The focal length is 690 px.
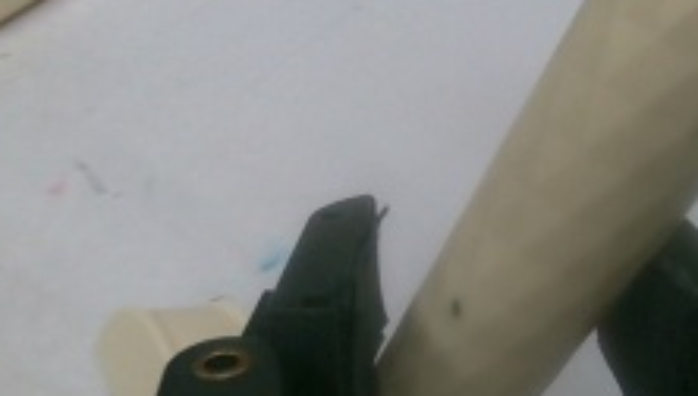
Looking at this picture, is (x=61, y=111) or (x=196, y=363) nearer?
(x=196, y=363)

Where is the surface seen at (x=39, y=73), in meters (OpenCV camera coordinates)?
(-0.134, -0.054, 0.321)

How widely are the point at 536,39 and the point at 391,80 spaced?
0.214 feet

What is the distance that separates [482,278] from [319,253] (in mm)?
22

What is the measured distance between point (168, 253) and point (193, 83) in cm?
8.6

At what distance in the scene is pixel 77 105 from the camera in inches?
11.98

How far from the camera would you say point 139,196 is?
26.7 centimetres

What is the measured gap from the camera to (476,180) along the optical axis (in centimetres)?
24.7

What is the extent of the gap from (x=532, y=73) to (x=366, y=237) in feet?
0.671

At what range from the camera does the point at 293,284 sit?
0.083 metres

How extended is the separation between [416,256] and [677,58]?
0.558ft

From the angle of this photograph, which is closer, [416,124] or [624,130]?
[624,130]

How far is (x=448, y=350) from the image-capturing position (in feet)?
0.289

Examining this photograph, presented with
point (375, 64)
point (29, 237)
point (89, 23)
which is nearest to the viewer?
point (29, 237)

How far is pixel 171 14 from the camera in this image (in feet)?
1.098

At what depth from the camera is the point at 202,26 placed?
326 millimetres

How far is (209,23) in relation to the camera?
1.071ft

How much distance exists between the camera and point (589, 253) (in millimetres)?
76

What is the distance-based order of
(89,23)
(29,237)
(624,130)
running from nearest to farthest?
(624,130) → (29,237) → (89,23)

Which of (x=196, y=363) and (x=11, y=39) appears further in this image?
(x=11, y=39)

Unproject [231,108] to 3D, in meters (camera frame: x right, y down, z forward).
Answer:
(-0.047, -0.036, 0.289)

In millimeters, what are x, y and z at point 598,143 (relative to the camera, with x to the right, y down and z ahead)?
(27, -6, 70)
